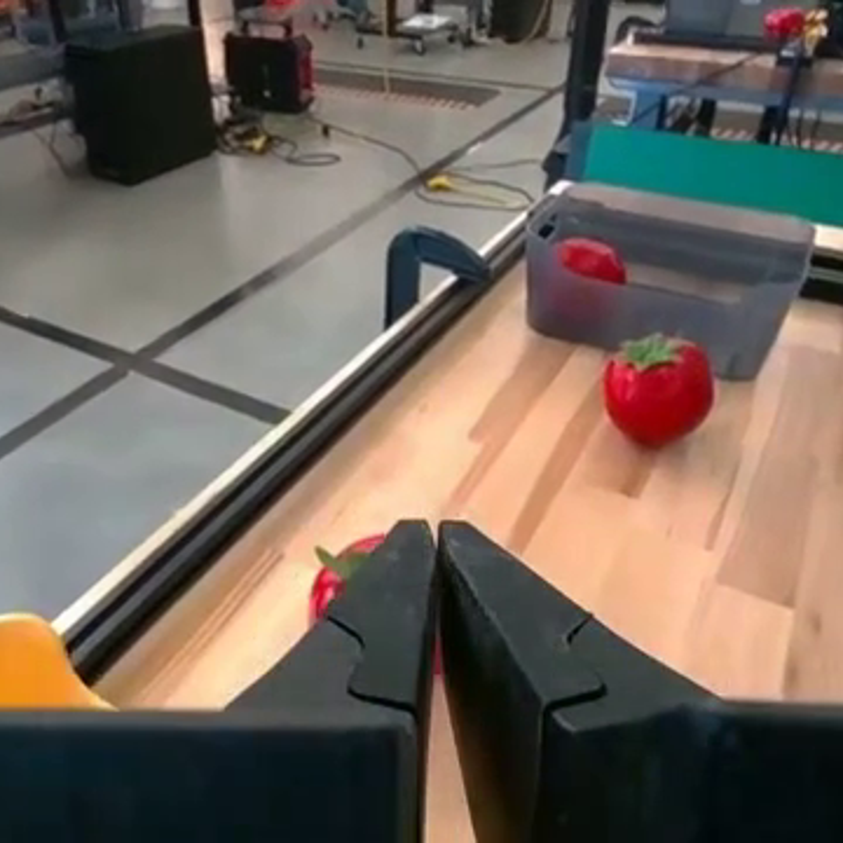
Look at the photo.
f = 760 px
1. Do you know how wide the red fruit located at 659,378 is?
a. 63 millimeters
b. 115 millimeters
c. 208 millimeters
a
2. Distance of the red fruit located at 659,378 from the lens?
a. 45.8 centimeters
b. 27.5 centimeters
a
